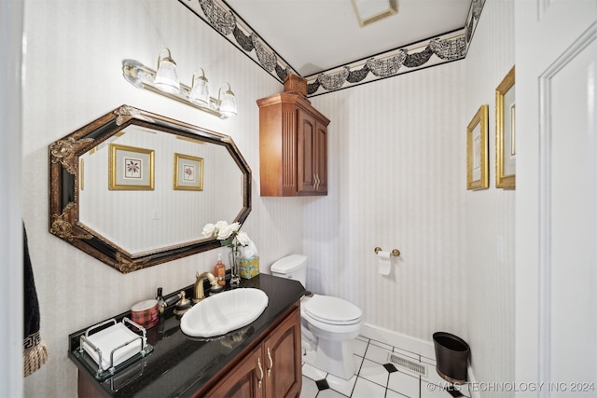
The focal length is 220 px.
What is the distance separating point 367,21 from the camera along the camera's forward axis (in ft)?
5.65

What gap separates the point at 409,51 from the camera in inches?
78.5

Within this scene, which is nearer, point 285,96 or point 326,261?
point 285,96

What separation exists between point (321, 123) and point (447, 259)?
1.69 m

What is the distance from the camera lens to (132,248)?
107 centimetres

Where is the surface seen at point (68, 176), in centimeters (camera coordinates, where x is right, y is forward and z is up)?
(-92, 87, 9)

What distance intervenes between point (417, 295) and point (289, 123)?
1.91 meters

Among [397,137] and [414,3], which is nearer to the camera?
[414,3]

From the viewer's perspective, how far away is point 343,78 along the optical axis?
90.1 inches

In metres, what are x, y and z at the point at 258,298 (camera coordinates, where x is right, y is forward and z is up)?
(-0.24, 1.31, -0.59)

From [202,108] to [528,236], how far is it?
161 cm

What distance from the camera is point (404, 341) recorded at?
6.62 ft

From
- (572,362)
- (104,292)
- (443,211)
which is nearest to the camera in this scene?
(572,362)

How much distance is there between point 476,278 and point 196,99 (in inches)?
83.9

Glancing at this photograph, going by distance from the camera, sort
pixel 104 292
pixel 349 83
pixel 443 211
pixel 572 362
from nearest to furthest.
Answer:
1. pixel 572 362
2. pixel 104 292
3. pixel 443 211
4. pixel 349 83

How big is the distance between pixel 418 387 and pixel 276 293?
1.31 meters

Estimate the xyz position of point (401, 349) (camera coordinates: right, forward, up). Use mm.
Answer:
(951, 2023, -1386)

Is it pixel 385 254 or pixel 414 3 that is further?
pixel 385 254

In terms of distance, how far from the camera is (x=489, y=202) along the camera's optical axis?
1.21 metres

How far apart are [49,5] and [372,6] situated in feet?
5.83

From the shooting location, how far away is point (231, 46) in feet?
5.35

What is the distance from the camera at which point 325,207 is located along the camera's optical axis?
243 cm

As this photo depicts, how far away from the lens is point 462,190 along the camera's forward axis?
182cm
